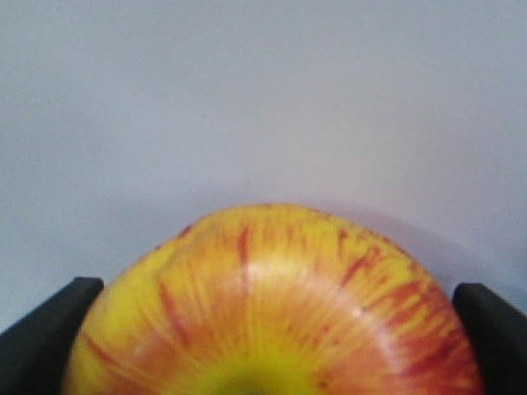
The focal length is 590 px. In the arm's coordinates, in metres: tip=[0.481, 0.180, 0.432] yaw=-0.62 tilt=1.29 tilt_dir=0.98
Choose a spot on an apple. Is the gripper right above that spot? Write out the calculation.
Apple: pixel (270, 349)
Where the gripper would land: (283, 325)
Offset right in the image ≈ 0.000 m
Offset up in the image ≈ -0.022 m
Image right, in the arm's axes = (cos(yaw), sin(yaw)) = (cos(-0.62), sin(-0.62)) = (0.814, -0.581)
Image up, in the arm's axes = (-sin(yaw), cos(yaw)) = (0.581, 0.814)
Move = offset right × image right + offset up × image up = 0.000 × (0.814, -0.581) + (-0.022) × (0.581, 0.814) = (-0.013, -0.018) m
Goal = tip + move = (0.481, 0.180) + (-0.013, -0.018) = (0.468, 0.162) m
Distance to move = √((-0.013)² + (-0.018)²) = 0.022 m
Lined up (within 0.02 m)? 0.022 ≥ 0.02, so no
